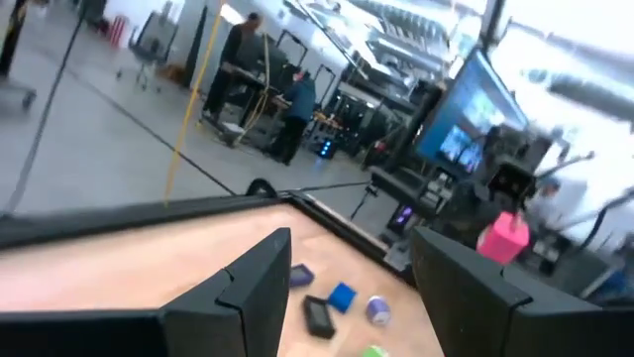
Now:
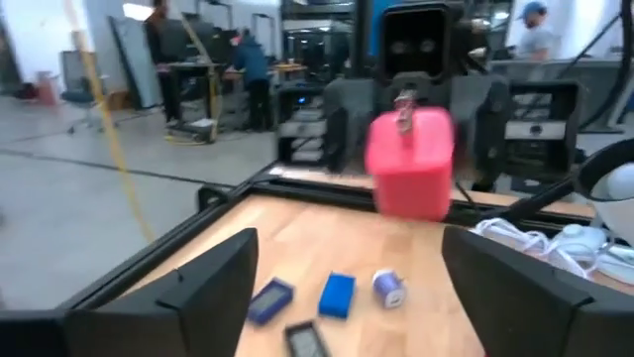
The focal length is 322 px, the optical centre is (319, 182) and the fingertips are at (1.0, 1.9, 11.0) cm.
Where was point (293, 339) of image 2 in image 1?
[311, 305]
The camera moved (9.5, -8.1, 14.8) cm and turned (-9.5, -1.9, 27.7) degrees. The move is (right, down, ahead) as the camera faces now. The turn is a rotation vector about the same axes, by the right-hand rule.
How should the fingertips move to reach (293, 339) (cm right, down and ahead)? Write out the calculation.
In image 1: (311, 305)
Lens distortion: small
Corrected for the turn = (311, 305) rotated by (9.5, 1.9, -27.7) degrees = (365, 237)
Parallax in y = 237 − 339 = -102 px
Pixels from centre = 237 − 182 = 55 px
Depth = (focal length × move down − pixels from centre × move ahead) / parallax = (322 × (-8.1) − 55 × 14.8) / (-102) = (-2608.2 − 814) / (-102) = -3422.2 / (-102) = 33.6 cm
Right of the camera ≈ -2.7 cm
Down from the camera ≈ 16.5 cm
From the fingertips = (right, down, depth) − fingertips = (-2.7, 16.5, 33.6) − (1.0, 1.9, 11.0) = (-3.7, 14.6, 22.6) cm
Between the fingers? no
